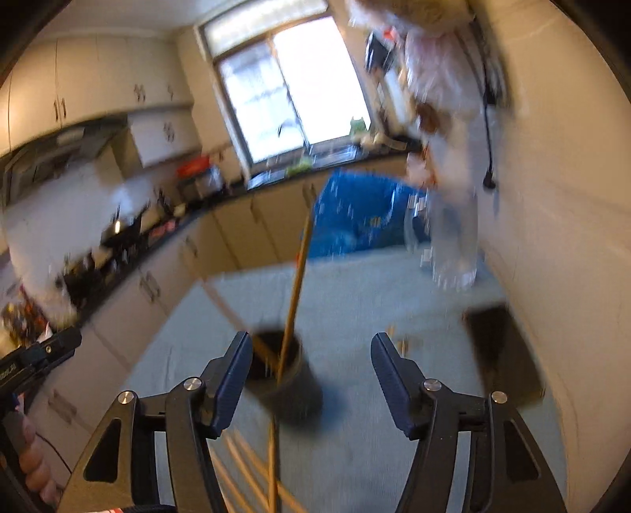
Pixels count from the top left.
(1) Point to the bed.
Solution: No bed visible.
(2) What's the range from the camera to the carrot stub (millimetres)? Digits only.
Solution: Not in view.
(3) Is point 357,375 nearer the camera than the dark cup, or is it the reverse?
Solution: dark cup
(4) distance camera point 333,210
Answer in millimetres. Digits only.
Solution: 723
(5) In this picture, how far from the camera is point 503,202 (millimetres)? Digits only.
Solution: 412
